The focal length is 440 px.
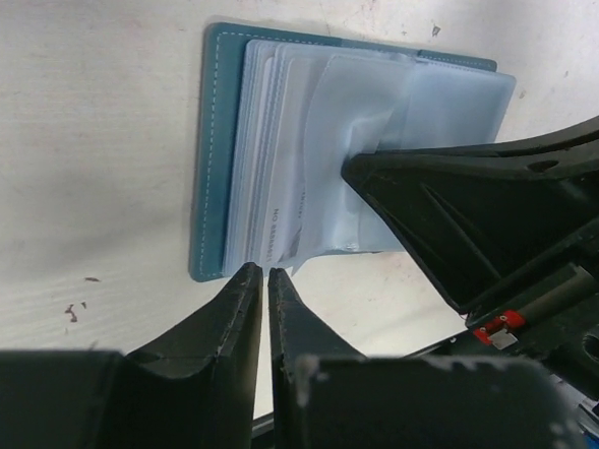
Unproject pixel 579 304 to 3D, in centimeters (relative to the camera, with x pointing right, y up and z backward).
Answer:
(9.3, -2.7, -14.9)

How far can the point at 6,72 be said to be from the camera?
4.81 inches

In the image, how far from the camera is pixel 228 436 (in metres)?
0.075

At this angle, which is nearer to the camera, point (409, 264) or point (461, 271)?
point (461, 271)

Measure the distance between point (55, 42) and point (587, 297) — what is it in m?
0.186

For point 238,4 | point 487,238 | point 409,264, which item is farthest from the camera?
point 409,264

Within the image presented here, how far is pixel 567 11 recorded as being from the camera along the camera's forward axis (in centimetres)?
25.8

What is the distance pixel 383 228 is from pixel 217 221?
9.6 centimetres

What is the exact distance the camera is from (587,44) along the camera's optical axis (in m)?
0.284

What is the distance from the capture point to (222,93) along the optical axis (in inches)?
6.33

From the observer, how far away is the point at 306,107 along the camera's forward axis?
0.180 metres

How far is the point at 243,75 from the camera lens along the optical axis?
0.161 m

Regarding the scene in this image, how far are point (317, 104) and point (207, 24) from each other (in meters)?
0.054

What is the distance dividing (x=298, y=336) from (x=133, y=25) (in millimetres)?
111

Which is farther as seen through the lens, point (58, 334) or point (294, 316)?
point (58, 334)

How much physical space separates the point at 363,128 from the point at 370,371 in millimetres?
177

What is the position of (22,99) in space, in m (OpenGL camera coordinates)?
(-0.083, 0.038, -0.127)

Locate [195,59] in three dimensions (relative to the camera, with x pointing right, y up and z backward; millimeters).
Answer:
(-36, 57, -151)

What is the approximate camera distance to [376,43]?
18.1 centimetres

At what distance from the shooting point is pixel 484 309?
17.6 cm

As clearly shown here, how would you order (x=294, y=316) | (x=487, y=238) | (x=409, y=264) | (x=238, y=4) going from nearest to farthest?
(x=294, y=316) < (x=238, y=4) < (x=487, y=238) < (x=409, y=264)

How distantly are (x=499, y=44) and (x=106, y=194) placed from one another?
21.2 cm

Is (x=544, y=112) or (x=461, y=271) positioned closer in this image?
(x=461, y=271)
